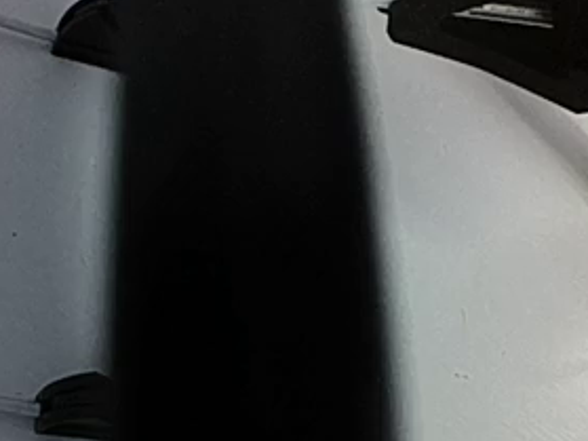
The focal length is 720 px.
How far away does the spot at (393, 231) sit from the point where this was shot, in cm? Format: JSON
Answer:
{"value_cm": 36}
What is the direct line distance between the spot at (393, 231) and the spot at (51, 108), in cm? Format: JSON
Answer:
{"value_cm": 18}
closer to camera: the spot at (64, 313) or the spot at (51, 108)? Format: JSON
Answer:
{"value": "spot at (64, 313)"}
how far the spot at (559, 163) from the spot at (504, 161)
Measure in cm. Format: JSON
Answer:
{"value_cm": 8}
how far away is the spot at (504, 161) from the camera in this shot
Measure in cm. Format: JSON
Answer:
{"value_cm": 46}
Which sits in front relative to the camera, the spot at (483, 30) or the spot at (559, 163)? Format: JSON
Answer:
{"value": "spot at (483, 30)"}
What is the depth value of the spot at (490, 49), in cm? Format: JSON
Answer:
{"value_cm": 23}
